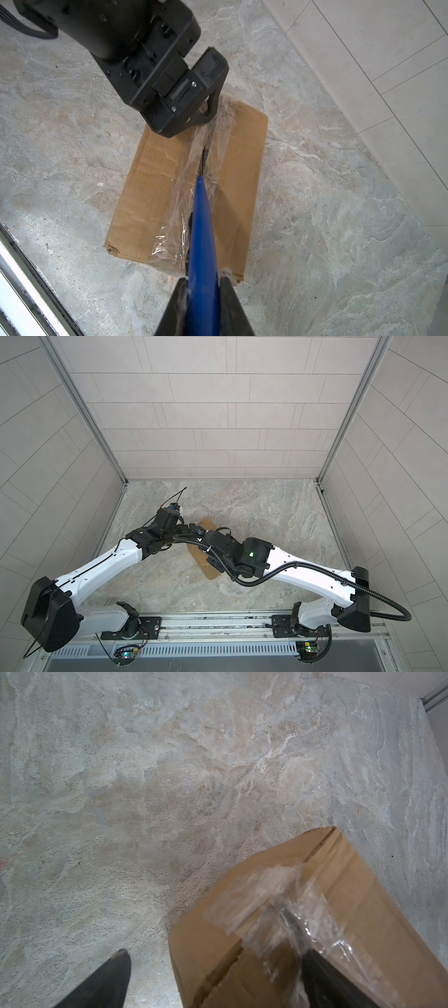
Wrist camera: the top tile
What's the extra depth of the spot at pixel (361, 76) beyond the spot at pixel (203, 166)?
a: 34 cm b: 13 cm c: 21 cm d: 56 cm
Answer: a
Checking: how far is the spot at pixel (28, 43) from my camera right now?
a: 29 cm b: 92 cm c: 52 cm d: 163 cm
Answer: a
Distance of the spot at pixel (206, 28) from the lens?
a: 97 cm b: 46 cm c: 441 cm d: 207 cm
Answer: b
